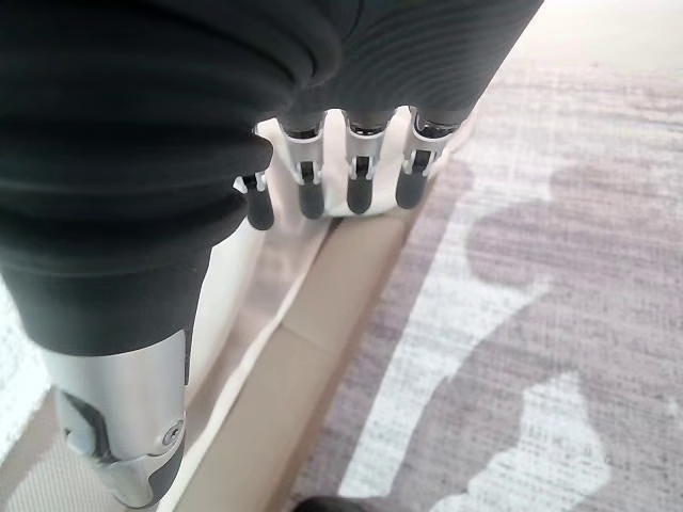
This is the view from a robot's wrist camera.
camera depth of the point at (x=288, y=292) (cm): 43
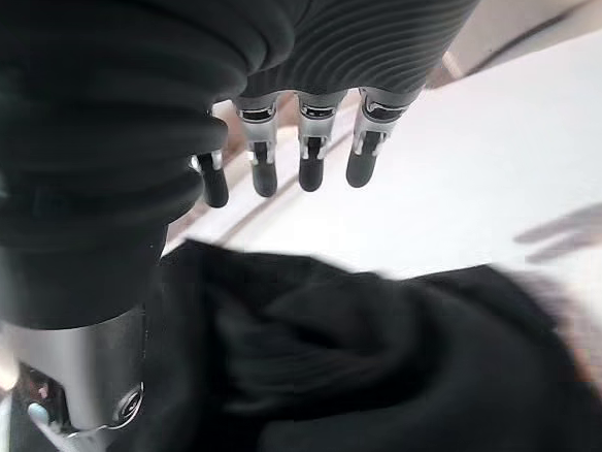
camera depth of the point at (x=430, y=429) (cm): 12
